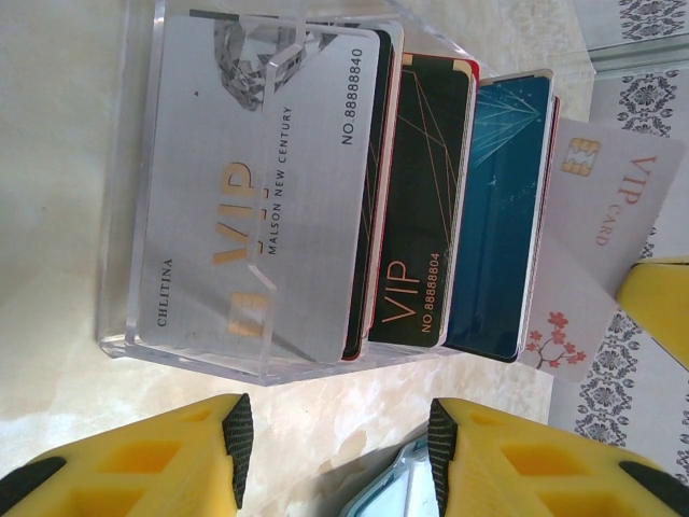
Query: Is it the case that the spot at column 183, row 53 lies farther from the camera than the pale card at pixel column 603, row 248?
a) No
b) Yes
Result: a) No
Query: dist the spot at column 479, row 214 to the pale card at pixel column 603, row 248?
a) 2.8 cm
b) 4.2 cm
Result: b) 4.2 cm
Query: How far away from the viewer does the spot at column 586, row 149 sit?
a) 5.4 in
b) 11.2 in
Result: a) 5.4 in
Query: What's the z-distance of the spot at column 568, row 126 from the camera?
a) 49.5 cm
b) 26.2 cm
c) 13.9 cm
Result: c) 13.9 cm
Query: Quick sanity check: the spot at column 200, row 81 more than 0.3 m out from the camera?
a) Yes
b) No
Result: b) No
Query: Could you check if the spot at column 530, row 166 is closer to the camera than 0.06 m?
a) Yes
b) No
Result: b) No
